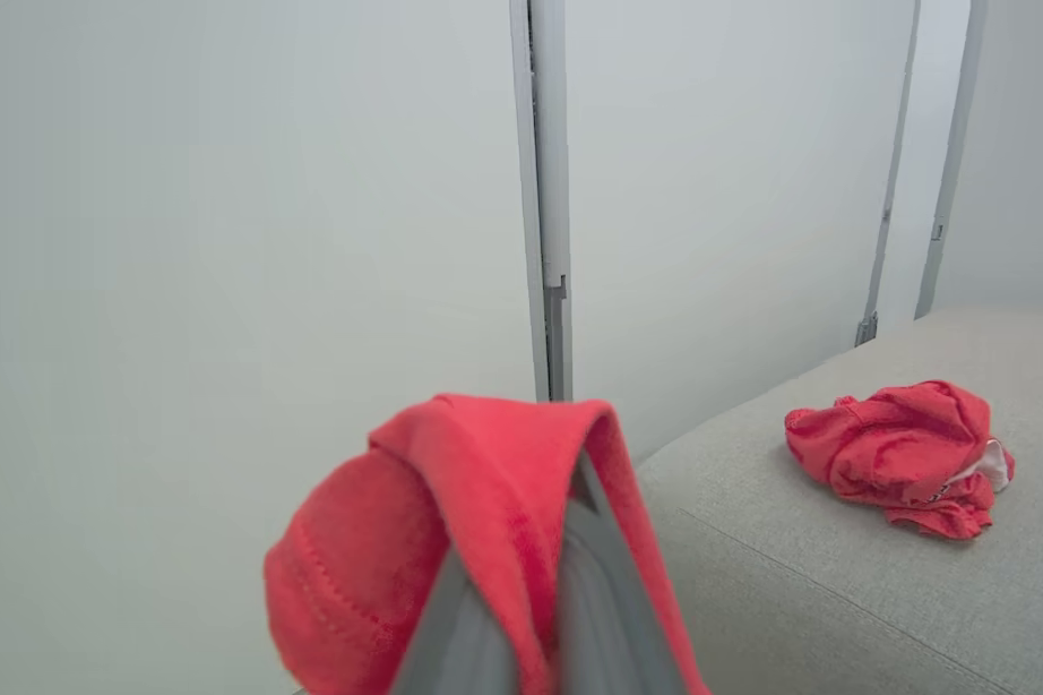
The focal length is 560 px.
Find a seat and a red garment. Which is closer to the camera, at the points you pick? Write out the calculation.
Seat: at (1014, 612), depth ≈ 37.7 cm
Red garment: at (896, 453), depth ≈ 45.2 cm
Compare the depths: 37.7 < 45.2
Answer: seat
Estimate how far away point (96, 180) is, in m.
0.436
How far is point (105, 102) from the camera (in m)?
0.426
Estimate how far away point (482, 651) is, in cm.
6.1
